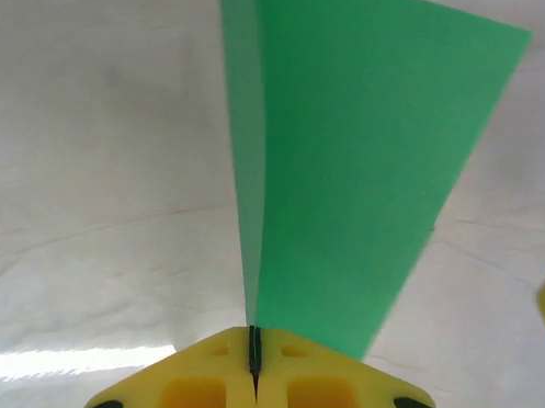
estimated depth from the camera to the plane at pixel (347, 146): 9.2 in
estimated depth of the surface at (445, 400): 11.9 in
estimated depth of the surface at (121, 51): 6.9 in
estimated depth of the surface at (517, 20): 10.9 in
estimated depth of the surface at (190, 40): 7.3 in
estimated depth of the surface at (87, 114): 6.8 in
